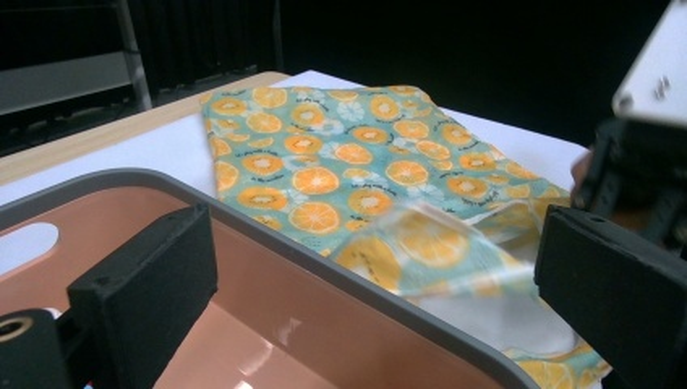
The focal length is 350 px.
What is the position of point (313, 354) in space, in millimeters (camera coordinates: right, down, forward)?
(-18, 94, 207)

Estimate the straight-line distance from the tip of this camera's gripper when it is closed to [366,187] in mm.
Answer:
264

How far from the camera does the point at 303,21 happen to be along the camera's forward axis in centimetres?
131.1

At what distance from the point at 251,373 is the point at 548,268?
0.185 m

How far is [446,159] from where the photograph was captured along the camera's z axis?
44.1cm

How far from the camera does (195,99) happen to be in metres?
0.557

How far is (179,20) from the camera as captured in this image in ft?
5.690

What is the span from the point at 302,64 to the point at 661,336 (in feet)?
4.780

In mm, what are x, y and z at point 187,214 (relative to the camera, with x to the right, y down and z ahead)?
(-36, 5, 81)

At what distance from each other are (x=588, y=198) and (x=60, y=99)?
73.62 inches

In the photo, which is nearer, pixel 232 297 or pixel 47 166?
pixel 232 297

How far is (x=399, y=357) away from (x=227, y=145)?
31.3 cm

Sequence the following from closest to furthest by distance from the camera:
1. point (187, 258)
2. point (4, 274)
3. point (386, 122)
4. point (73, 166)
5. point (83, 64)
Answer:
point (187, 258)
point (4, 274)
point (73, 166)
point (386, 122)
point (83, 64)

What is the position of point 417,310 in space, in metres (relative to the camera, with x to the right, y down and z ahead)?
(0.033, 0.051, 0.156)

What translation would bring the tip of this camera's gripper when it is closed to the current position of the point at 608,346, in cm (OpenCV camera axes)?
(4.5, 2.4, -4.1)

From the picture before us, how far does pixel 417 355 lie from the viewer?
0.162 metres

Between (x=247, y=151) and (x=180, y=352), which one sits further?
(x=247, y=151)

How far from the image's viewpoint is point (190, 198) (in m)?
0.208

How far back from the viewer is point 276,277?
7.67 inches

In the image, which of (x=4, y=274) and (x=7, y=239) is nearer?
(x=4, y=274)

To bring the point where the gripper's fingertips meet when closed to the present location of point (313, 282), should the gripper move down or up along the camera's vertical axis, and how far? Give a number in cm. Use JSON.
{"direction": "down", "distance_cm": 3.8}

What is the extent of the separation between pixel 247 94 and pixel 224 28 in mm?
1689

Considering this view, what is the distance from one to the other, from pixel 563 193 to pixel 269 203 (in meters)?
0.309

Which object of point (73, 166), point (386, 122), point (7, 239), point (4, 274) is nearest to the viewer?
point (4, 274)

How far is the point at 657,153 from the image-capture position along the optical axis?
0.661ft

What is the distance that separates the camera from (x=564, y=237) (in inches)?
3.21

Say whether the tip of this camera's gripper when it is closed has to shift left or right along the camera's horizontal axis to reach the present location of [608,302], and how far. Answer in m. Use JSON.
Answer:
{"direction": "right", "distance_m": 0.045}
